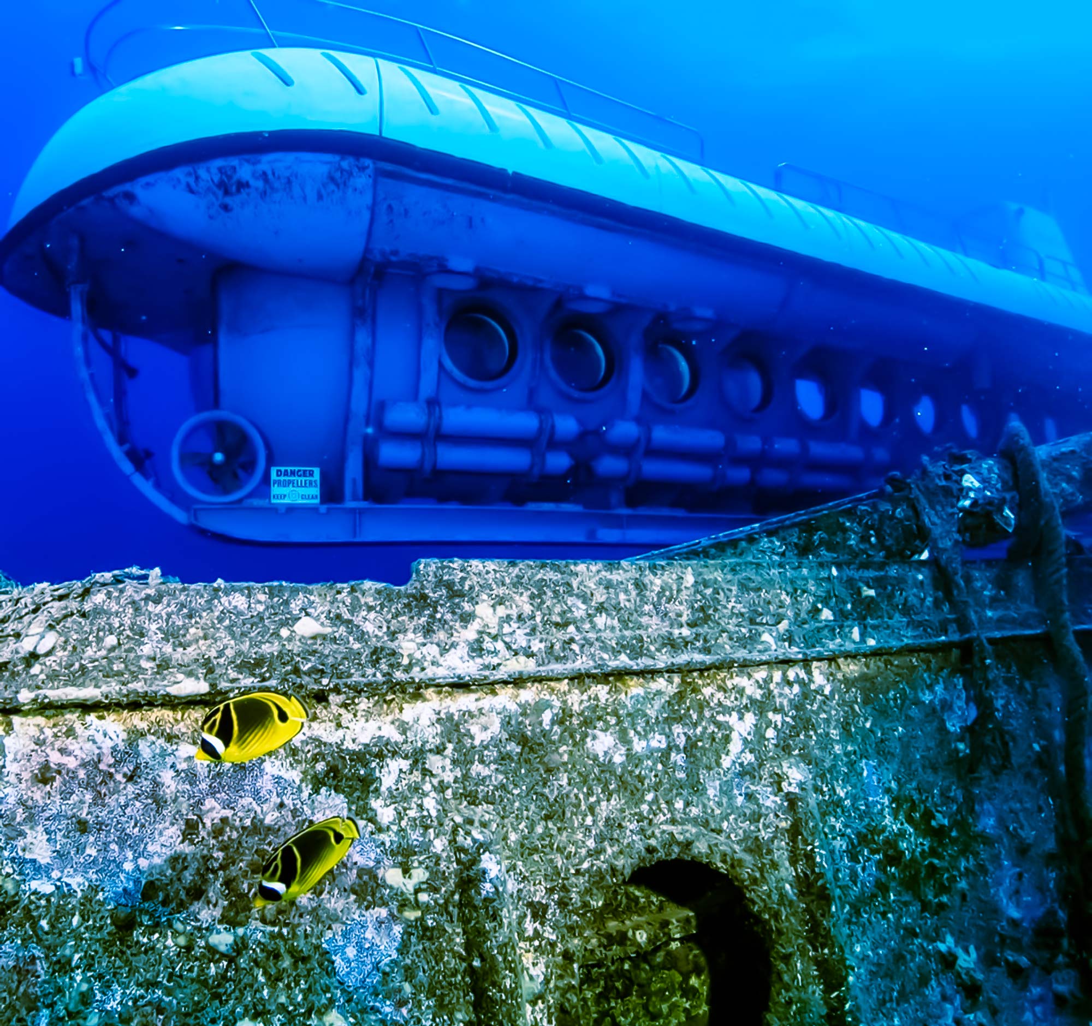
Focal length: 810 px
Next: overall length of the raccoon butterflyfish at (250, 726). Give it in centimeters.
17
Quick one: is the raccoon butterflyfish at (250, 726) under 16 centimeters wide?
Yes
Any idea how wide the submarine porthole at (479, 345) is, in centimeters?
48
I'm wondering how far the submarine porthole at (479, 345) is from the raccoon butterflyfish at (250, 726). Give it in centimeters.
387
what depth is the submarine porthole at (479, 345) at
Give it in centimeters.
486
